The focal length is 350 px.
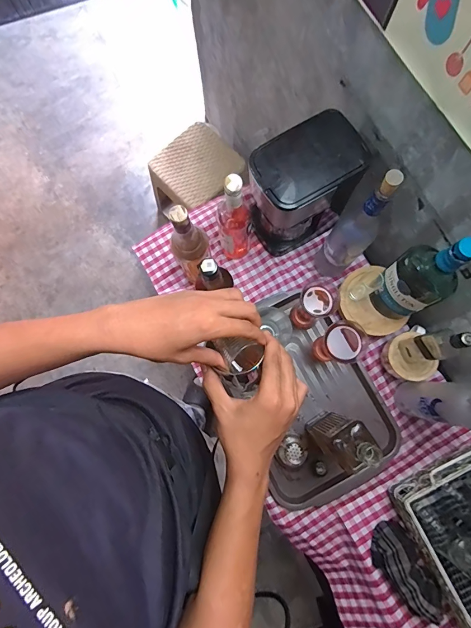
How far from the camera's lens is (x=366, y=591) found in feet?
2.282

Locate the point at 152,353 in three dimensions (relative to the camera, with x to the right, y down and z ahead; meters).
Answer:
(-0.086, 0.040, 0.359)

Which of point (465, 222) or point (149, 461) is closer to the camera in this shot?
point (149, 461)

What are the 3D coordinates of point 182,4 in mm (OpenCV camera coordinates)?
(-336, -1943, 2157)

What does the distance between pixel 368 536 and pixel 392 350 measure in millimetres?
369

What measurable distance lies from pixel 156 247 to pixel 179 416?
0.516 m

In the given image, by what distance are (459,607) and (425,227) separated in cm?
67.6

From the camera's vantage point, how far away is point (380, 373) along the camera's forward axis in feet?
2.581

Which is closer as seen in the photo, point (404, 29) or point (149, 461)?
point (149, 461)

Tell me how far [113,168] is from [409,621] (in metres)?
1.940

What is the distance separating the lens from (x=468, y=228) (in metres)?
0.551

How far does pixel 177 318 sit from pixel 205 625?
308mm

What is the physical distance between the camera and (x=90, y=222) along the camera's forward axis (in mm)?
1669

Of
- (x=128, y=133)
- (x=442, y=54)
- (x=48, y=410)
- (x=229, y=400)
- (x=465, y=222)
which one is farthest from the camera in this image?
(x=128, y=133)

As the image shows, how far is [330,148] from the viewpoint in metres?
0.611

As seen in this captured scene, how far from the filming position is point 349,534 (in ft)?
2.303

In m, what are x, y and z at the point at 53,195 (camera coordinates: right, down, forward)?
(-0.888, -0.579, 1.682)

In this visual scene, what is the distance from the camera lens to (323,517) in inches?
28.32

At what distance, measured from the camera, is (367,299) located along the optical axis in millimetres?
770

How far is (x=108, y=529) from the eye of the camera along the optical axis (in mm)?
281

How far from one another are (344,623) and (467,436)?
1.532 feet

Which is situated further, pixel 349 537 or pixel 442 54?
pixel 349 537

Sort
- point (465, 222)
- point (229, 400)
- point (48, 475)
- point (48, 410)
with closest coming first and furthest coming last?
point (48, 475) → point (48, 410) → point (229, 400) → point (465, 222)
